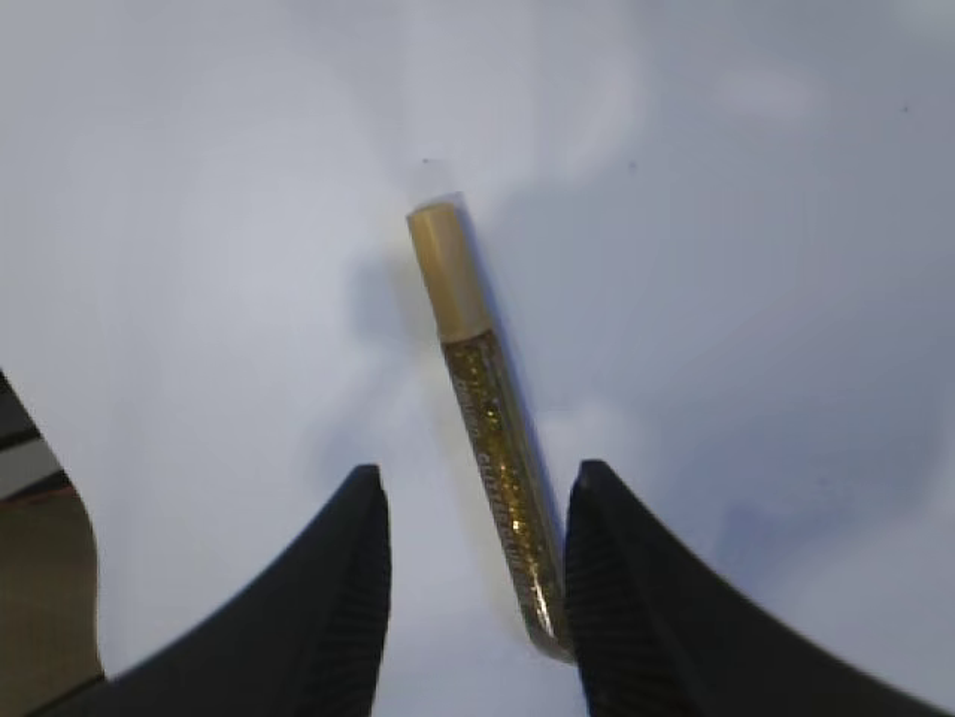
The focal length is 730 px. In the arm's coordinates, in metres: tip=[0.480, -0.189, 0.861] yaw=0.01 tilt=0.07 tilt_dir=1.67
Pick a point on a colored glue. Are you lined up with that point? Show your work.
Colored glue: pixel (493, 433)
Where the gripper would land: (470, 354)
Error right in the picture ≈ 0.006 m
Error up in the picture ≈ -0.020 m
Picture right, in the arm's axes = (cos(yaw), sin(yaw)) = (cos(0.01), sin(0.01)) = (1.000, 0.010)
Picture up, in the arm's axes = (-sin(yaw), cos(yaw)) = (-0.010, 1.000)
Move = error right * picture right + error up * picture up = 0.006 * (1.000, 0.010) + (-0.020) * (-0.010, 1.000) = (0.006, -0.020) m
New position = tip + move = (0.480, -0.189) + (0.006, -0.020) = (0.486, -0.209) m
Distance to move = sqrt(0.006^2 + (-0.020)^2) = 0.021 m
Lined up (within 0.02 m)? 0.021 >= 0.02, so no
